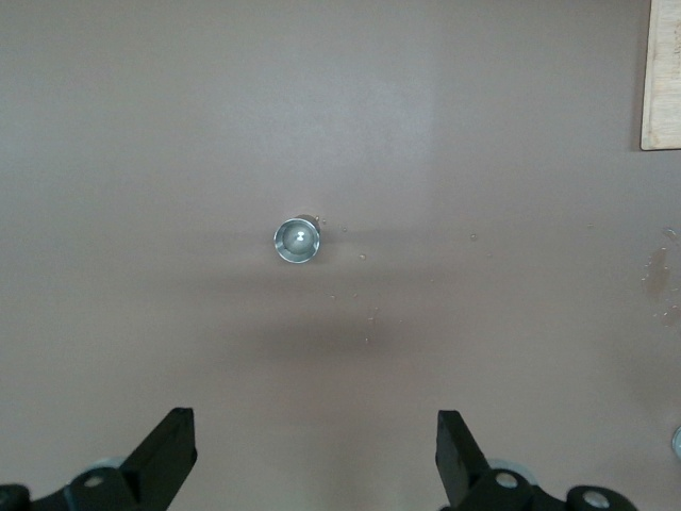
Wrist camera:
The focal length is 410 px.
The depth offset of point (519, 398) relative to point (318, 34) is 0.104 m.
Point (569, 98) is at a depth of 0.530 m.
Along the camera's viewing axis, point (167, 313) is 0.570 m out.
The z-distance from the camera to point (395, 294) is 0.575 m.
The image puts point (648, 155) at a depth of 0.548 m.
